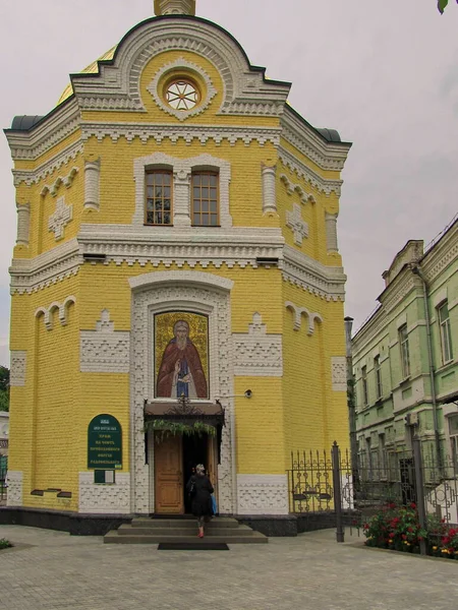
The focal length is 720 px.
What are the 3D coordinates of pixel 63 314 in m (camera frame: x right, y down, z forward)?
(-3.85, 0.22, 16.72)

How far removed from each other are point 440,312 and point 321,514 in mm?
7585

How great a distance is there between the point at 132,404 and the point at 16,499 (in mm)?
4176

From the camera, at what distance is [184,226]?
16.6m

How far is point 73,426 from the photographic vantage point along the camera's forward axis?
15852mm

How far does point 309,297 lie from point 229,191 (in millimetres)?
3493

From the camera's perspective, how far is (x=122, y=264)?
1622 centimetres

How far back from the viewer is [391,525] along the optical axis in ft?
42.0

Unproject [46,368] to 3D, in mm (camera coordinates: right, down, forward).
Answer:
(-4386, 1527, 17250)

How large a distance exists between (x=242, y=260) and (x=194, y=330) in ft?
6.39

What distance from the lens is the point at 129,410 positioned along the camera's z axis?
51.3 ft

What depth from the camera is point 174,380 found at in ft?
52.9

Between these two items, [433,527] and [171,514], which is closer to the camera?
[433,527]

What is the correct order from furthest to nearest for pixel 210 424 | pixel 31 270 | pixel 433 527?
pixel 31 270 > pixel 210 424 > pixel 433 527

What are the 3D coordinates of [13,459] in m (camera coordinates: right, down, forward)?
(-5.21, 3.73, 17.38)

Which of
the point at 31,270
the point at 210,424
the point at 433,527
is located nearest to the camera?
the point at 433,527

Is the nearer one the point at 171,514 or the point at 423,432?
the point at 171,514

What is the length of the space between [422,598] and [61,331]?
1069cm

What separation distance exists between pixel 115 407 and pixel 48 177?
256 inches

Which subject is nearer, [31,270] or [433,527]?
[433,527]

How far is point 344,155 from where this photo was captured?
2003 centimetres

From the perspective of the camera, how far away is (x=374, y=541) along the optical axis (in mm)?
13172

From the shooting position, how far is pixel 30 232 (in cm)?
1856
